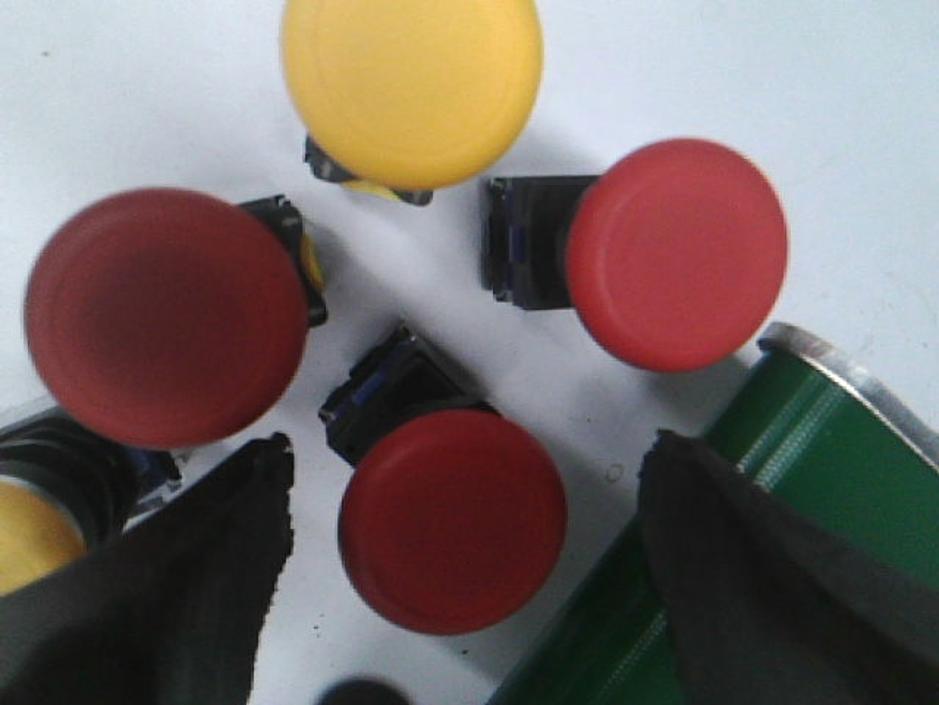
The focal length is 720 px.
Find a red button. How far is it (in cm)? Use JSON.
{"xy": [677, 248], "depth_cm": 11.7}
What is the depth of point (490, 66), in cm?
10.6
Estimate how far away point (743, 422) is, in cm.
14.0
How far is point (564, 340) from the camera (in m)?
0.20
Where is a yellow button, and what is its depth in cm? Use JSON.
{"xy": [415, 91], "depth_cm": 10.5}
